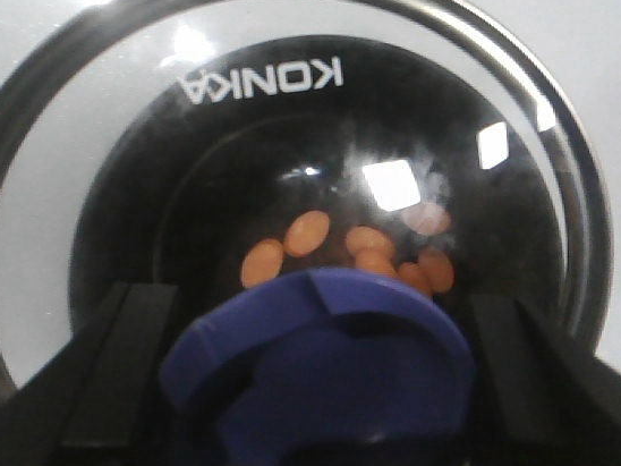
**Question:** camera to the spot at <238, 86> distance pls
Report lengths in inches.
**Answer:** 9.4 in

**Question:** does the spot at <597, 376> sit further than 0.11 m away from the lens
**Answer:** no

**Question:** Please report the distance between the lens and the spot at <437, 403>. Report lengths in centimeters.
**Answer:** 9.4 cm

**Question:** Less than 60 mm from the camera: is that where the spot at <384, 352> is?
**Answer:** no

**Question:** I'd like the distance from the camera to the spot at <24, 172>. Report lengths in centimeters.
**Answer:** 27.8 cm

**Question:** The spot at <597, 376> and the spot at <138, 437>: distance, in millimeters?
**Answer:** 67 mm

